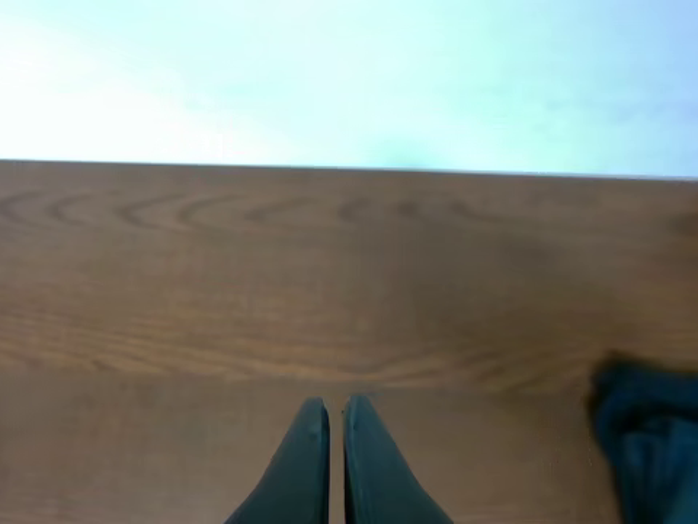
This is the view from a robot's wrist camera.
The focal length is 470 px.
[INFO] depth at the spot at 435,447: 51cm
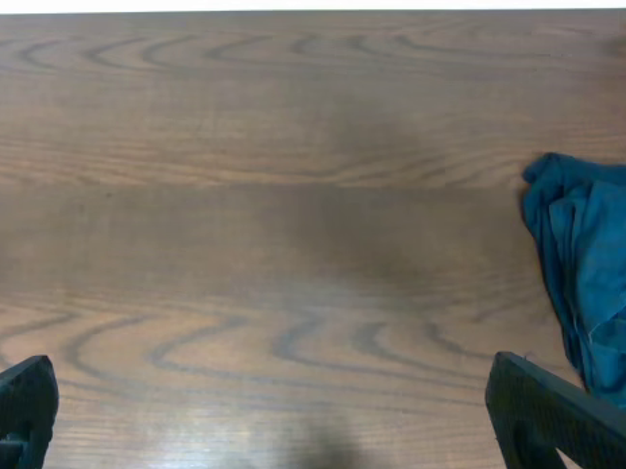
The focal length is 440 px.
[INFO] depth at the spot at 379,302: 52cm
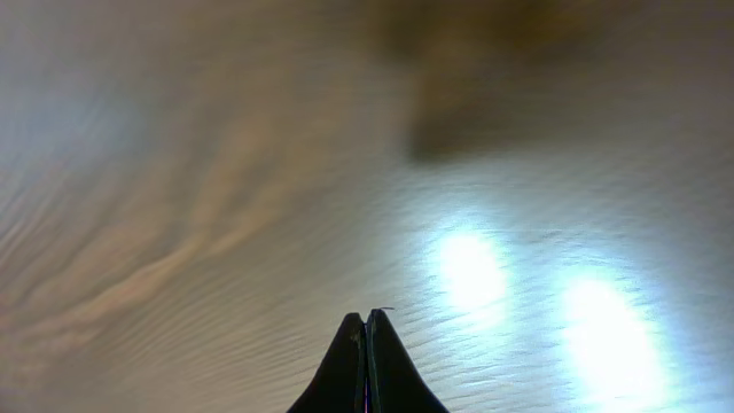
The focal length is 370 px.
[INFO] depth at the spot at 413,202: 14cm
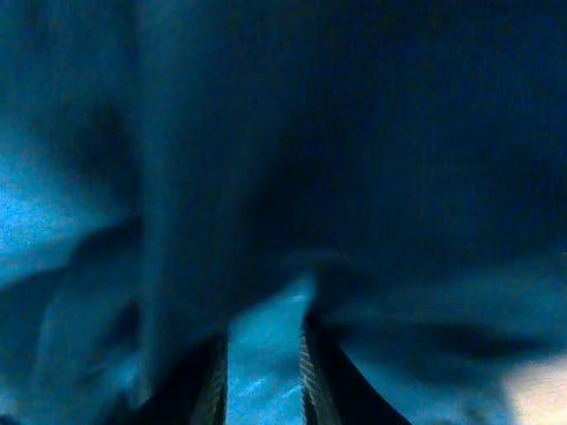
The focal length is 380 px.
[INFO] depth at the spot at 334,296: 10cm
